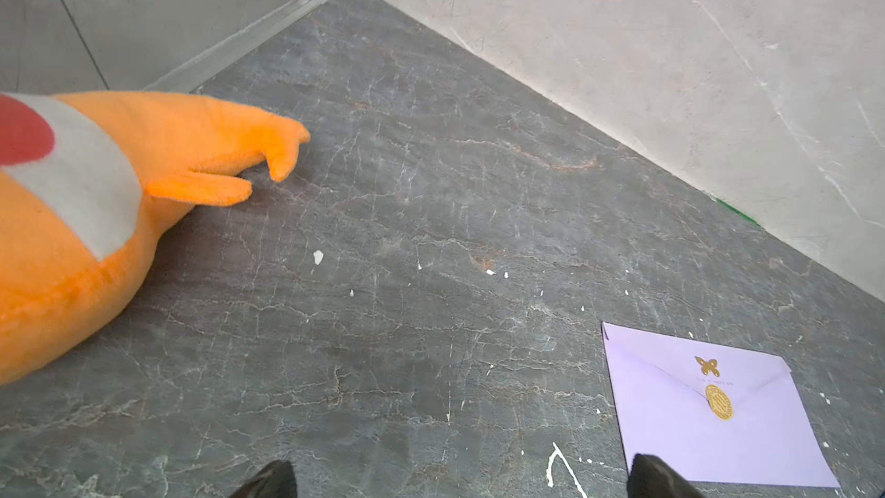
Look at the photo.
Question: From the camera's view, to sweep the round gold seal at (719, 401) away from the gripper, do you sweep to the left?
Answer: no

Question: Would rotating the camera to the right push the lilac envelope further from the centre of view?
Answer: no

Question: Which side should I shove the round gold seal from, left or right, so it slides out of the frame across the closer side edge?
Answer: left

Question: If the gripper must move toward the lilac envelope, should it shift right or left in this view?
Answer: right

